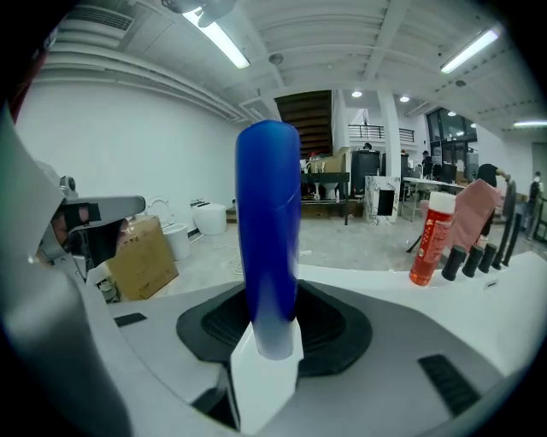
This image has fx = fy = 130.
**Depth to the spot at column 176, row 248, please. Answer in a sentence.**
Along the camera's viewing axis, the spot at column 176, row 248 is 1.32m out.

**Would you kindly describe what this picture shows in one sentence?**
A wide-angle view of an indoor workspace shows a tall blue cylindrical object up close in the middle, with a white surface holding several items on the right and furniture in the background.

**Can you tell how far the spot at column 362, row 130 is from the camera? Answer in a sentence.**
From the viewpoint of this photo, the spot at column 362, row 130 is 6.25m away.

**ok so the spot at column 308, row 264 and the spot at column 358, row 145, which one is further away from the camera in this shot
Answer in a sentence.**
Of the spot at column 308, row 264 and the spot at column 358, row 145, the more remote from the camera is the spot at column 358, row 145.

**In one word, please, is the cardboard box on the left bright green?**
Brown

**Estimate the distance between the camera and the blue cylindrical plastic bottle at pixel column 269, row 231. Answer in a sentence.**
In this image, the depth of the blue cylindrical plastic bottle at pixel column 269, row 231 is roughly 0.08m.

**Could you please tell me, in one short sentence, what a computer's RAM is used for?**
RAM temporarily holds the data and programs a computer is currently using.

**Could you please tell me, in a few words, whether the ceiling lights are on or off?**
They are on.

